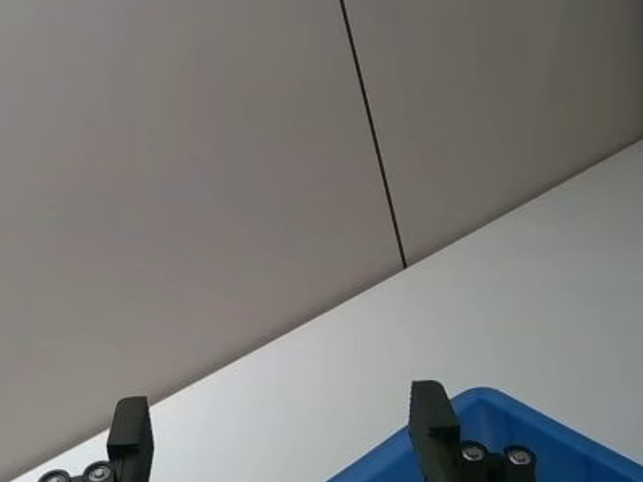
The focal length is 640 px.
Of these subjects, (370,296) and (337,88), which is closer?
(337,88)

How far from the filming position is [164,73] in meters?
0.492

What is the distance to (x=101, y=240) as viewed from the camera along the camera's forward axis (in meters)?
0.492

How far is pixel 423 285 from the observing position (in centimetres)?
62.7

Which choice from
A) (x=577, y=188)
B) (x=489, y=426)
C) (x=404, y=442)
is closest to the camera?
(x=404, y=442)

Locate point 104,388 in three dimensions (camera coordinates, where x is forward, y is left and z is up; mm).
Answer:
(520, 180, -123)

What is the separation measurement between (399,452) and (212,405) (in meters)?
0.229

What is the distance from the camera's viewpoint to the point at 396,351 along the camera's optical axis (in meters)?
0.537

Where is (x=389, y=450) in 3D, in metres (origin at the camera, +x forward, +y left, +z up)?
(0.336, -0.033, -0.106)

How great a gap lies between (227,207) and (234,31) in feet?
0.491

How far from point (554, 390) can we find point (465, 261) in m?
0.210

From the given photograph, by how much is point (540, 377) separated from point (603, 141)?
0.428m

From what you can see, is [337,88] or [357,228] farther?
[357,228]

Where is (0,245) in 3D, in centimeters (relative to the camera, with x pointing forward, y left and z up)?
(44.9, 23.7, -0.4)

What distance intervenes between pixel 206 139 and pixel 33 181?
0.144 meters

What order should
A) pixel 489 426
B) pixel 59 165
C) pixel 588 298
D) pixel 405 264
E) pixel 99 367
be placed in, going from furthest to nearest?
1. pixel 405 264
2. pixel 588 298
3. pixel 99 367
4. pixel 59 165
5. pixel 489 426

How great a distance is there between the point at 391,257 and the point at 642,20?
43.5cm

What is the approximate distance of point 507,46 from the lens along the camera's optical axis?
683 mm

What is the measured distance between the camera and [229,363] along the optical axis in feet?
1.913

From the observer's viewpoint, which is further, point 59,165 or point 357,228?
point 357,228

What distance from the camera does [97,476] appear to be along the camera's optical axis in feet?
0.493

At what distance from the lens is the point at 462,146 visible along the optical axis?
2.239 feet

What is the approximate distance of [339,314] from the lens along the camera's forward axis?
0.610 meters
